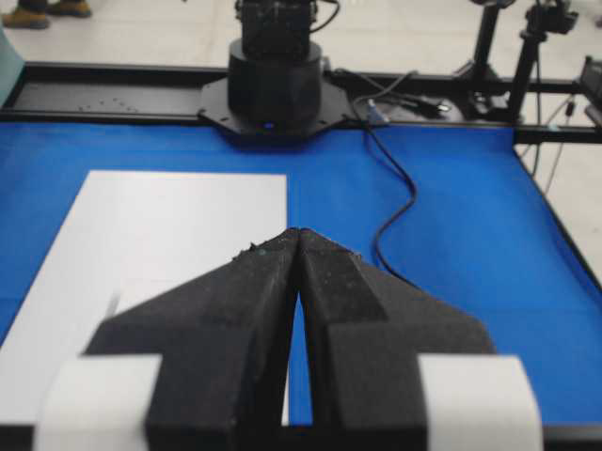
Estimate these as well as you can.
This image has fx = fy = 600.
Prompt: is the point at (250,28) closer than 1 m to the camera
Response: yes

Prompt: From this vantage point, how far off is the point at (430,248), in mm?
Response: 616

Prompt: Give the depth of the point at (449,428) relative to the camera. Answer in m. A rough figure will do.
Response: 0.06

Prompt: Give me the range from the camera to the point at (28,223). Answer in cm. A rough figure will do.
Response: 62

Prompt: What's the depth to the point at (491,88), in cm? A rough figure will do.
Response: 97

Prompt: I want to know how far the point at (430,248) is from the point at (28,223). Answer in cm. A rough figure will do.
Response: 42

